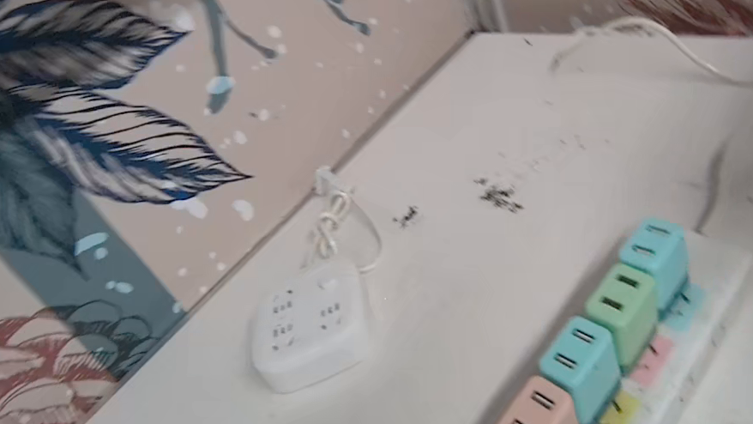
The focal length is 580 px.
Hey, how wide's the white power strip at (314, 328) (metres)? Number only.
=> 0.101
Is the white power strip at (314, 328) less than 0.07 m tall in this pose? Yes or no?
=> yes
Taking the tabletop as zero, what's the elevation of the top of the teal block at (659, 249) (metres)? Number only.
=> 0.075
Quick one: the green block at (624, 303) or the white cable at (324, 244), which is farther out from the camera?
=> white cable
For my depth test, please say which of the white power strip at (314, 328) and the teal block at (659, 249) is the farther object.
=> white power strip
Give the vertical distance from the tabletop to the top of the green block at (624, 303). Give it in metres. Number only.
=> 0.076
